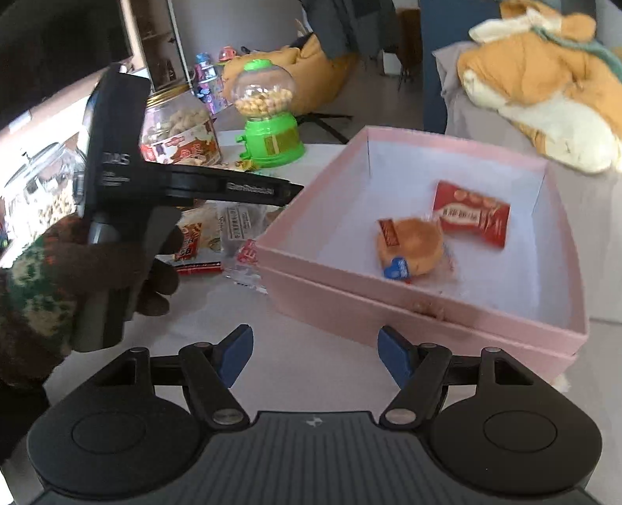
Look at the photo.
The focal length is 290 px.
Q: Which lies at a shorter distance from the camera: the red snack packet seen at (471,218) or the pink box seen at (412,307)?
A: the pink box
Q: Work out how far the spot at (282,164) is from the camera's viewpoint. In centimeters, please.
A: 38.9 centimeters
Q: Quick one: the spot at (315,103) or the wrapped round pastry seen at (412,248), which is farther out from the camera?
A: the spot at (315,103)
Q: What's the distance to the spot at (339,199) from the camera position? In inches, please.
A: 10.3 inches
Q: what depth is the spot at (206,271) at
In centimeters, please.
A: 25.1 centimeters
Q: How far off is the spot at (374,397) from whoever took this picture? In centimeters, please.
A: 15.8 centimeters
